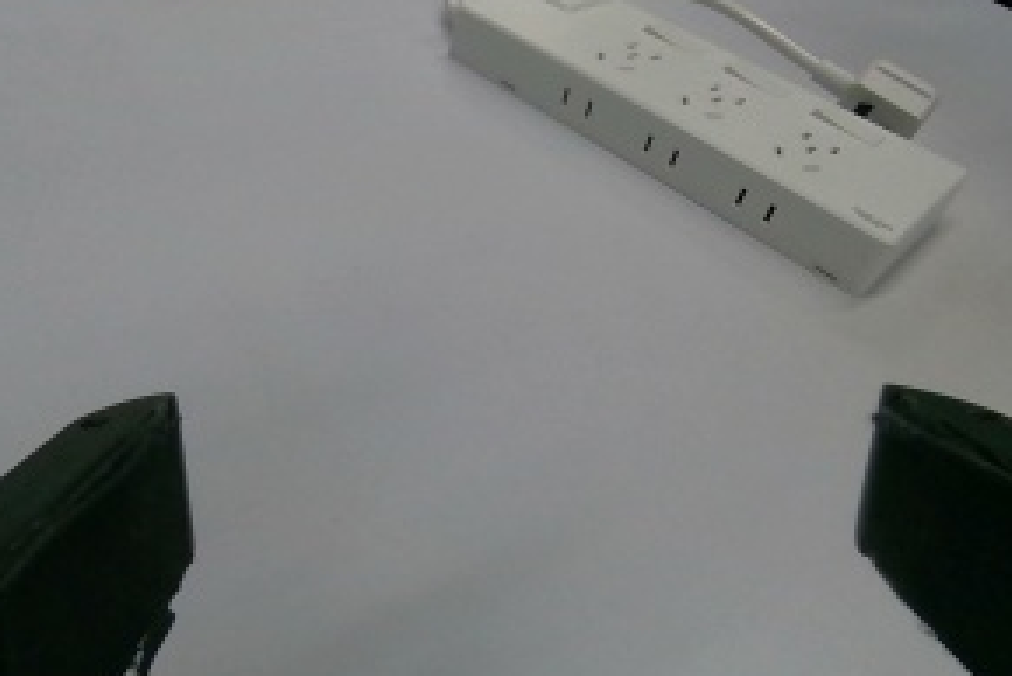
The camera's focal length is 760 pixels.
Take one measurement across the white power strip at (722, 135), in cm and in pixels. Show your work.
Physical size ≈ 21.6 cm
Edge pixels: (459, 0), (920, 237)
Size in pixels = √((920 − 459)² + (237 − 0)²) = 518 px
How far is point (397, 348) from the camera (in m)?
0.221
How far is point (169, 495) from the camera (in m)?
0.084
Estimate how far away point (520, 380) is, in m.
0.219
